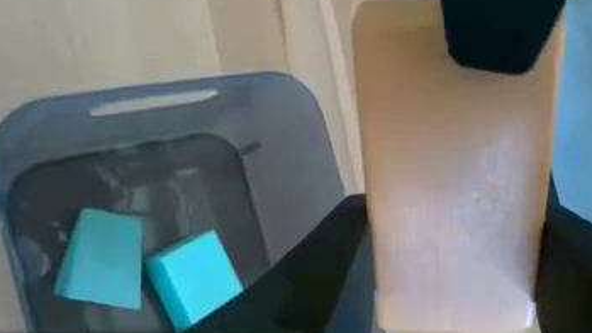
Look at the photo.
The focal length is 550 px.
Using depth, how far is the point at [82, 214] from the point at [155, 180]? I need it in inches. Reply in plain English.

Close to 1.6 inches.

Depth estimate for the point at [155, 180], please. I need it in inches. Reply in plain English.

It's 12.4 inches away.

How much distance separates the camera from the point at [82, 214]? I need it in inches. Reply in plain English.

Roughly 11.3 inches from the viewpoint.

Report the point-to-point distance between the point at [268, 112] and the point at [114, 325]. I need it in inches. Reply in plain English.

Straight line: 5.1 inches.

